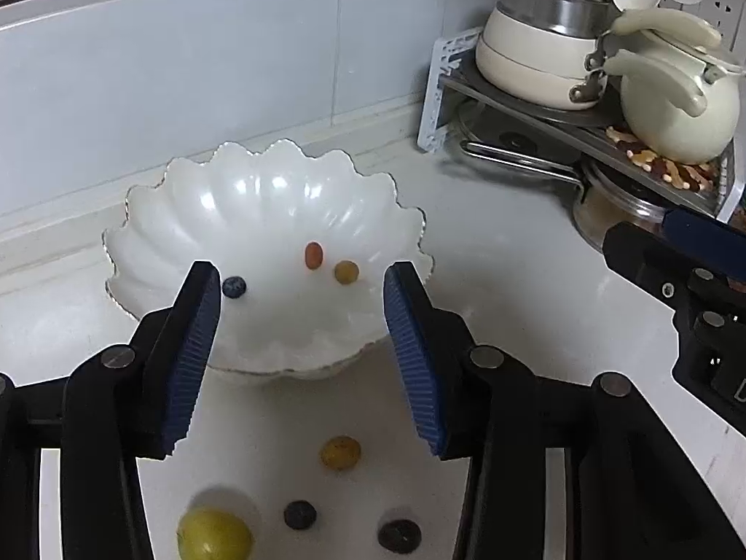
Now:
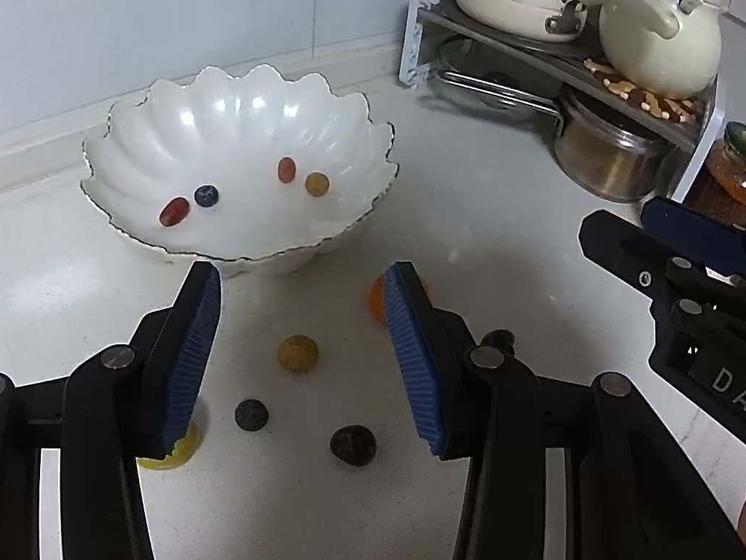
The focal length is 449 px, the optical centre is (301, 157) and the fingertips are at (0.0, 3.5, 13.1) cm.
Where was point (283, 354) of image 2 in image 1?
[326, 455]
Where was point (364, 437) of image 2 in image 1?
[410, 529]
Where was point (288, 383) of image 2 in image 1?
[332, 482]
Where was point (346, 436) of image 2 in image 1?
[393, 530]
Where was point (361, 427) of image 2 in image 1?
[407, 521]
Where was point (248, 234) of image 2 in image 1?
[278, 328]
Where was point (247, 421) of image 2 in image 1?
[296, 522]
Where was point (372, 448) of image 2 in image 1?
[418, 537]
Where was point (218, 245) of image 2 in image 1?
[250, 342]
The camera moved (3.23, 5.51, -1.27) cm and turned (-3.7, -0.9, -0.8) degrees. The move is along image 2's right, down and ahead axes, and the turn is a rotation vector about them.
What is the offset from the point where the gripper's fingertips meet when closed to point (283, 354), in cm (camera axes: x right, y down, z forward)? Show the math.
Match in image 1: (326, 455)
Lens distortion: too large to triangulate
Estimated depth ≈ 28.3 cm
Right of the camera ≈ -1.3 cm
Down from the camera ≈ 13.3 cm
From the fingertips = (right, down, depth) - fingertips = (-1.3, 13.3, 28.3) - (0.0, 3.5, 13.1) = (-1.3, 9.8, 15.2) cm
Between the fingers? no
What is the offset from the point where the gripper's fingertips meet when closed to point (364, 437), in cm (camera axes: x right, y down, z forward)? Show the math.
Match in image 1: (410, 529)
Lens distortion: too large to triangulate
Estimated depth ≈ 23.0 cm
Right of the camera ≈ 3.8 cm
Down from the camera ≈ 16.9 cm
From the fingertips = (right, down, depth) - fingertips = (3.8, 16.9, 23.0) - (0.0, 3.5, 13.1) = (3.8, 13.4, 9.9) cm
Between the fingers? no
